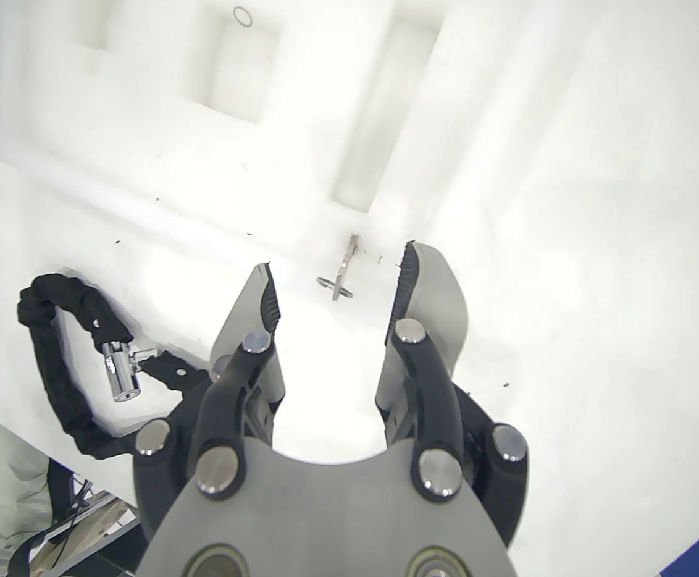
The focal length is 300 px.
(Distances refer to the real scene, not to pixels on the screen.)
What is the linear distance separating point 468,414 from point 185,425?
0.241ft

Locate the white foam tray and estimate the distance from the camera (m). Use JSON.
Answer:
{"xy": [141, 156], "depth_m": 0.162}

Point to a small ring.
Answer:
[242, 15]

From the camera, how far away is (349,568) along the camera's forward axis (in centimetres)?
4.9

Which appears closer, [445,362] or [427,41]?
[445,362]

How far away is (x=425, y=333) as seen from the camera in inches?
3.44

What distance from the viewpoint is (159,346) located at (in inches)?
9.80

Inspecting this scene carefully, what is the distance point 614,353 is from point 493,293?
0.296ft

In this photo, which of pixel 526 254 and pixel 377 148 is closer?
pixel 377 148

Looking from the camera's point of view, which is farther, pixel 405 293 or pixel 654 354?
pixel 654 354

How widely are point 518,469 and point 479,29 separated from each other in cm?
16.5

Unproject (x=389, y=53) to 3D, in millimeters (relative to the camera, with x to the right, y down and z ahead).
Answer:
(18, -110, 128)

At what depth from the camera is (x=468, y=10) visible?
0.12 m

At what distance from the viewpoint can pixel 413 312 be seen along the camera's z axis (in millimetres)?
93

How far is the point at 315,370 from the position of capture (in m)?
0.23

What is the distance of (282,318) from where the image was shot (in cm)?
21.9

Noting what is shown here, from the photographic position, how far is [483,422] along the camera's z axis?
77mm

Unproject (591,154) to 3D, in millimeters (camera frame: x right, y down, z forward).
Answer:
(132, -72, 151)

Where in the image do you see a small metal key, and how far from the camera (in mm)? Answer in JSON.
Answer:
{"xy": [343, 267], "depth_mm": 165}

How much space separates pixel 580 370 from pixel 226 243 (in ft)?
0.80
